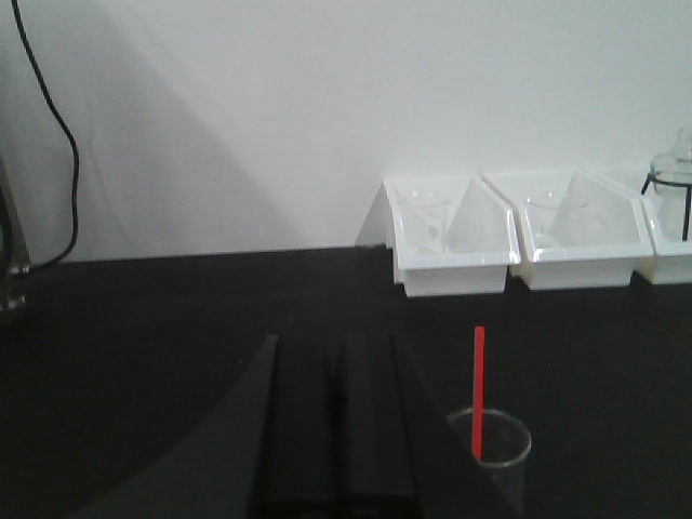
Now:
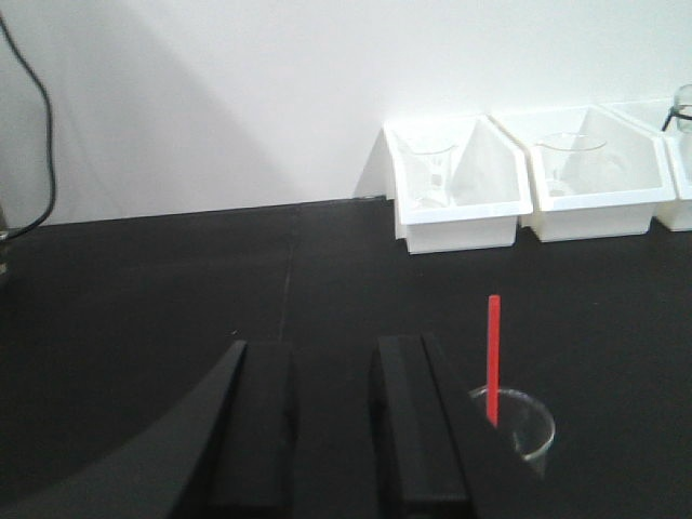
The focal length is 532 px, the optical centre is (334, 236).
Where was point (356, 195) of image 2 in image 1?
[357, 243]
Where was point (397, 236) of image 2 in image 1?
[395, 280]
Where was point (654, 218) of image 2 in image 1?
[635, 272]
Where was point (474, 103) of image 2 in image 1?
[468, 163]
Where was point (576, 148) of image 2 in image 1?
[562, 206]
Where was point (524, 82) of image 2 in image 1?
[515, 146]
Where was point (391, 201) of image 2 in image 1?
[391, 250]
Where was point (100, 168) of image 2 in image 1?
[119, 210]
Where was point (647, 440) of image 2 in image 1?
[620, 467]
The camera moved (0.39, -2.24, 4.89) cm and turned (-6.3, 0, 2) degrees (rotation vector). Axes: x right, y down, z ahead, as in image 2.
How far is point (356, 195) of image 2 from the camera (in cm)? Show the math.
Match in image 1: (357, 243)
Lens distortion: small
With the camera's turn undone = (357, 243) rotated by (6.3, 0, -2) degrees = (356, 184)
Parallax in y = 184 - 195 = -11 px
Pixels from centre = 184 - 236 = -52 px
Depth = (focal length * move down - pixels from centre * move ahead) / parallax = (532 * (-2.24) - (-52) * 4.89) / (-11) = (-1191.68 - (-254.28)) / (-11) = -937.4 / (-11) = 85.2 cm
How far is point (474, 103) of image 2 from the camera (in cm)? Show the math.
Match in image 1: (468, 163)
Lens distortion: small
With the camera's turn undone = (468, 163) rotated by (6.3, 0, -2) degrees = (467, 97)
Parallax in x = 467 - 474 = -7 px, too small to triangulate
Estimated depth ~ 79.2 cm
